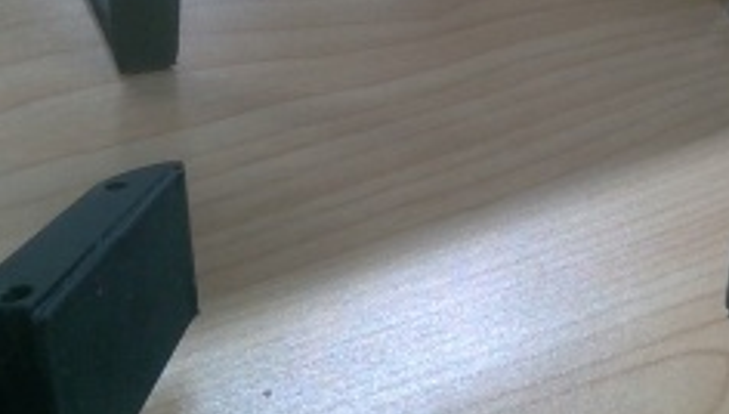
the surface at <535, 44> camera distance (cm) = 20
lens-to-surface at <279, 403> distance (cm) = 12
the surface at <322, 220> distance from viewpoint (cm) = 15
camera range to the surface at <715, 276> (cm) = 16
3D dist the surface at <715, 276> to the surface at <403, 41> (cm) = 10
